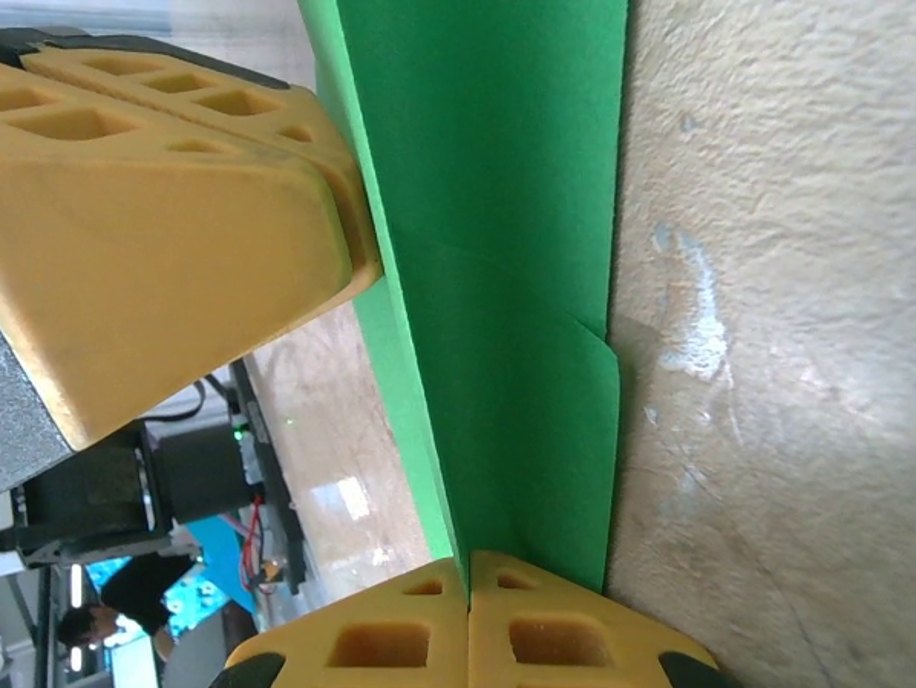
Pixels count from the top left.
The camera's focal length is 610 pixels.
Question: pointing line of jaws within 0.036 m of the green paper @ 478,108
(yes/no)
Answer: no

